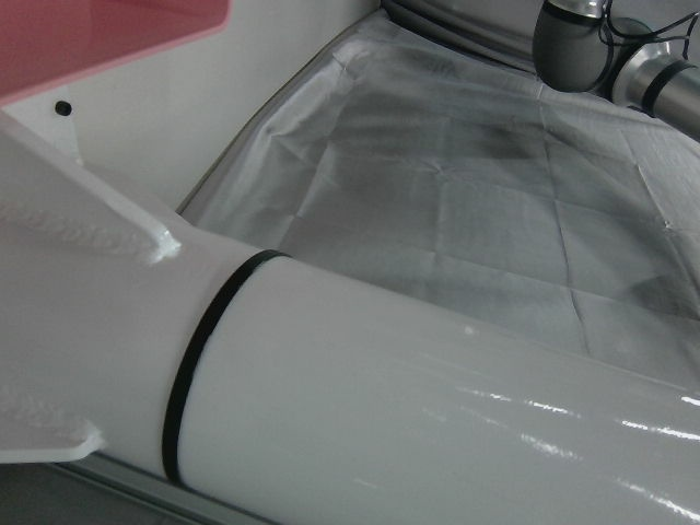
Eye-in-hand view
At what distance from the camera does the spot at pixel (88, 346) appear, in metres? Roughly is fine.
0.21 m

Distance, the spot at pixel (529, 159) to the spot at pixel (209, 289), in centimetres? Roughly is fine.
78 cm

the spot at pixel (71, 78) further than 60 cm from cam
no

